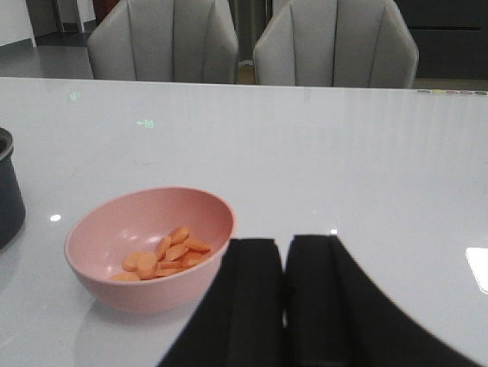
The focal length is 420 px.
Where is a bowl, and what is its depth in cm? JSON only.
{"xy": [131, 222], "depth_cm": 39.1}
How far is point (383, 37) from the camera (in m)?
1.116
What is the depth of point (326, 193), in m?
0.503
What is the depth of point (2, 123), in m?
0.742
